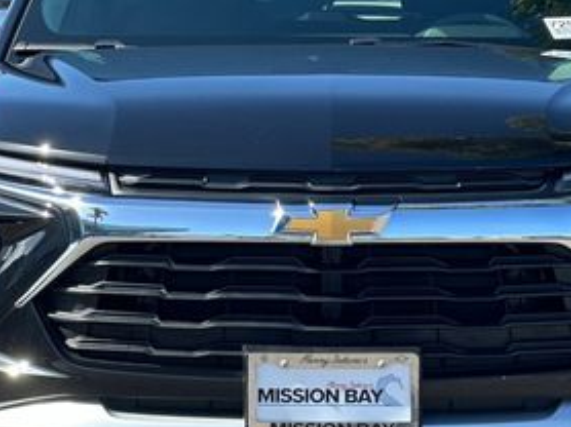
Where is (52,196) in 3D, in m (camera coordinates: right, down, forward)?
(-0.51, -0.04, 4.82)

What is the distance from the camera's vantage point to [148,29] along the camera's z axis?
19.9ft

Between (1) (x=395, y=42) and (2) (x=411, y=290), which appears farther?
(1) (x=395, y=42)

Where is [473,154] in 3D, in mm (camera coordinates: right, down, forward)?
(412, -128, 4824)

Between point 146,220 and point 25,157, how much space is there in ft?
1.23

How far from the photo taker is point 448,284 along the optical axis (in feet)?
15.6

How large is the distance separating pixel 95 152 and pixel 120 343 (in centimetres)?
43

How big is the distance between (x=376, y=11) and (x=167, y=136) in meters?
1.40

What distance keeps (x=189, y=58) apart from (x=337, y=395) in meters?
1.28

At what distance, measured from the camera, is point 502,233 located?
4.72 meters

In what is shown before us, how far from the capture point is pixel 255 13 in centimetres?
609

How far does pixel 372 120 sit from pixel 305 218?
1.19 feet

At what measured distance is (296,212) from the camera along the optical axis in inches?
186

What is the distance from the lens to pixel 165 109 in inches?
198

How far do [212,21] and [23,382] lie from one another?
1605 millimetres

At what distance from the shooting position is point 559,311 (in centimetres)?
476

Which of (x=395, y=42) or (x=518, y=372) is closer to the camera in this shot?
(x=518, y=372)

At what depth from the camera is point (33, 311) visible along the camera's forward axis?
15.7 ft

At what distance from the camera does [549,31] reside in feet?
20.0

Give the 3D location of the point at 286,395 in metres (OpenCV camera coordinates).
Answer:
(0.00, 0.39, 4.68)
